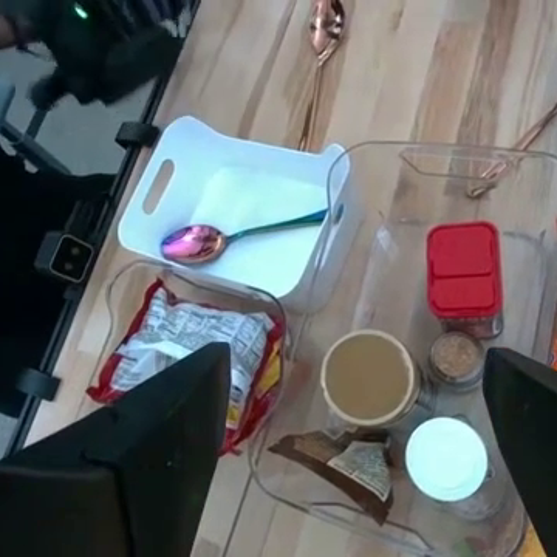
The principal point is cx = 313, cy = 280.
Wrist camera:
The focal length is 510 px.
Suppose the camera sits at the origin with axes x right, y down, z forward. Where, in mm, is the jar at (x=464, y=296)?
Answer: (101, 10, 333)
